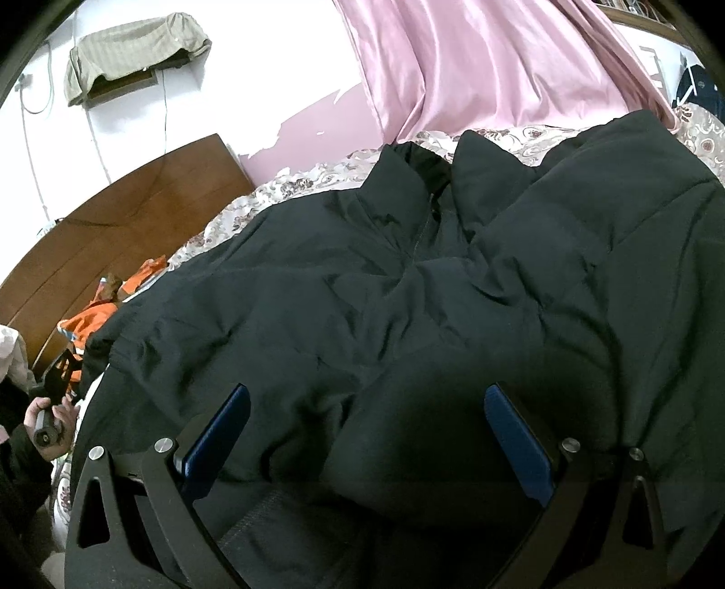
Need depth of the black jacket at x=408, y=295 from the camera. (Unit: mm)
Roughly 197 millimeters from the viewpoint.
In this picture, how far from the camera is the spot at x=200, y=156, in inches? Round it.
It's about 41 inches away.
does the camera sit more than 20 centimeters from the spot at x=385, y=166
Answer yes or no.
Yes.
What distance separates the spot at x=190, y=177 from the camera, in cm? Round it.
Approximately 101 centimeters.
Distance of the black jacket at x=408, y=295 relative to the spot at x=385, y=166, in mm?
They're about 173 millimeters apart.
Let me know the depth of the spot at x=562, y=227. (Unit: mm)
It's roughly 123 millimeters from the lens.
